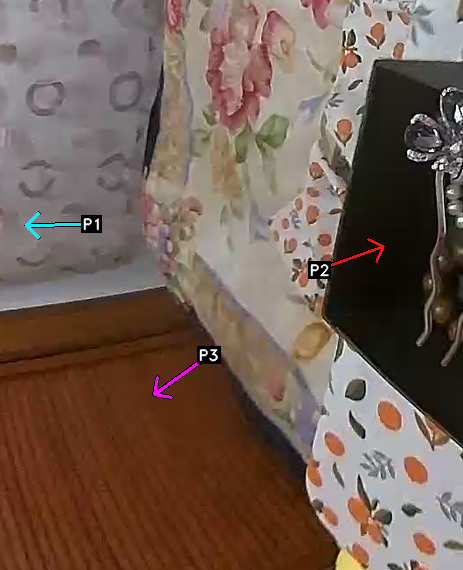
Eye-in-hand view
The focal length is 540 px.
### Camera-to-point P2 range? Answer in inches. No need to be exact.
It's about 9 in away.

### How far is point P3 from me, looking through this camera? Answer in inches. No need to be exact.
Close to 49 in.

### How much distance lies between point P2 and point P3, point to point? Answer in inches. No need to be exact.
Looks like 42 in.

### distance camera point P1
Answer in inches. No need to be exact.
It's roughly 82 in from the lens.

